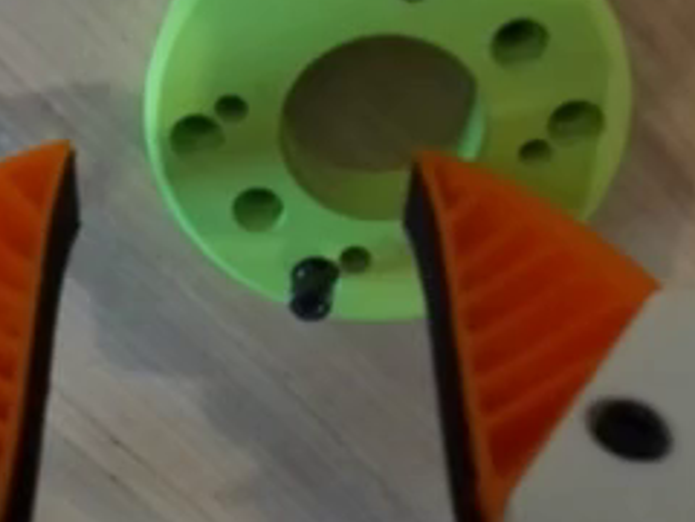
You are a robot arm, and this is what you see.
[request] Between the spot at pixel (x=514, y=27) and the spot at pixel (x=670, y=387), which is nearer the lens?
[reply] the spot at pixel (x=670, y=387)
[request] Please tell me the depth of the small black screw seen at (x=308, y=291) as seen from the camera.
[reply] 20.7 centimeters
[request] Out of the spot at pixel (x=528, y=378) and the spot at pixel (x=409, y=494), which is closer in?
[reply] the spot at pixel (x=528, y=378)
